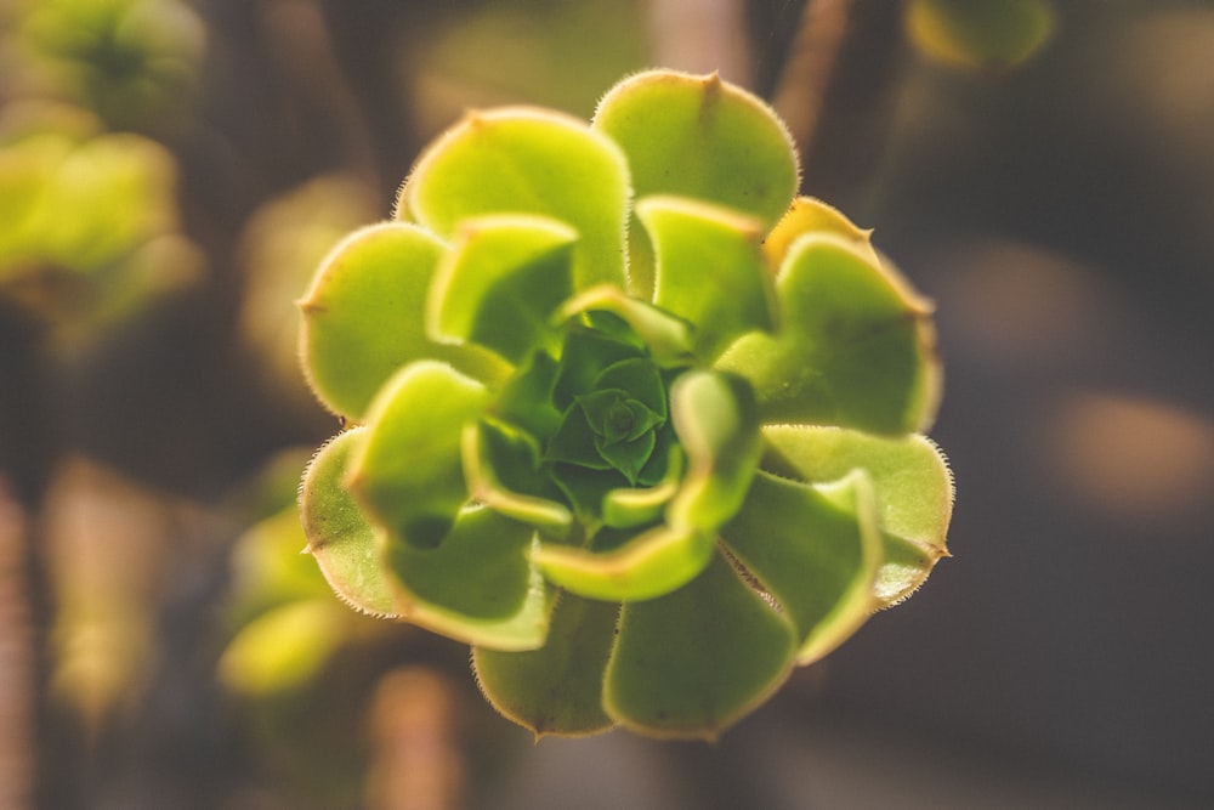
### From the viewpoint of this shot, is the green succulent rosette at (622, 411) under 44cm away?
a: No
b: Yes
b

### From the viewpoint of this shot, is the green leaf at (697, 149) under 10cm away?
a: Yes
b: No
b

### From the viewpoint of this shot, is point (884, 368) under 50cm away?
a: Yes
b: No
a

